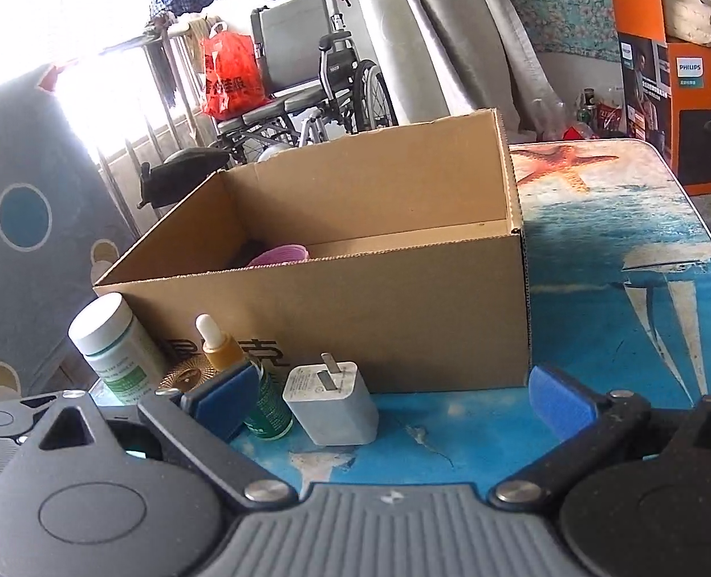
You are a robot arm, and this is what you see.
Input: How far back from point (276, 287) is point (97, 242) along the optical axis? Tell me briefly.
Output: Close to 1121 mm.
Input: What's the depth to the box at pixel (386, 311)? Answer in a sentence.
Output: That's 239 mm.
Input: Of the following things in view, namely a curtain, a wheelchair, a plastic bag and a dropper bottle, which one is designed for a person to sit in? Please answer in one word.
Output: Wheelchair
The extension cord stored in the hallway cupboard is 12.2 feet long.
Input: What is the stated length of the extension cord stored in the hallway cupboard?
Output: The extension cord is stated to be 12.2 feet long.
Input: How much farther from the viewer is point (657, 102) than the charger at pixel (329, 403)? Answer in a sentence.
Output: Point (657, 102) is 809 mm farther back.
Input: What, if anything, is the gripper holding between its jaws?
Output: The gripper is not holding anything between its jaws.
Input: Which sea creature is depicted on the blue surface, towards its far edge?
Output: An orange starfish
